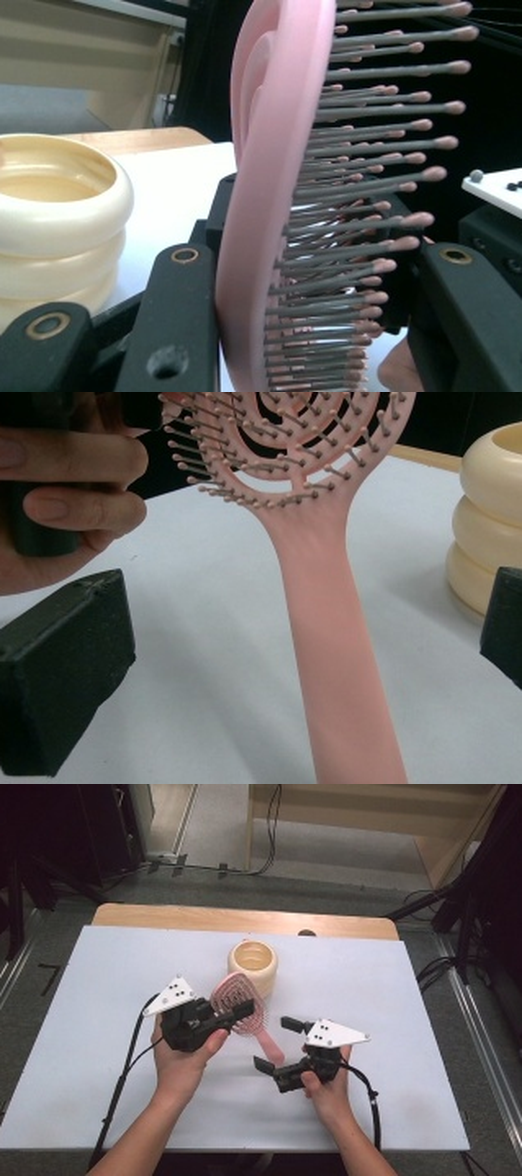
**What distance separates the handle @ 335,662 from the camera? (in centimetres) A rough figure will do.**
11

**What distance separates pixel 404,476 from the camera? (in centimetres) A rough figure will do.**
42

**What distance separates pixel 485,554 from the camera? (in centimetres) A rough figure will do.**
20

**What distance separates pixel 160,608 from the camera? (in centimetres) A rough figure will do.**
29

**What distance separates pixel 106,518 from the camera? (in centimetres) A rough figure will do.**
16

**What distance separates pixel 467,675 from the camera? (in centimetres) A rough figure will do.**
19

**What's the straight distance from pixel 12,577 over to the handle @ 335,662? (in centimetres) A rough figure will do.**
15

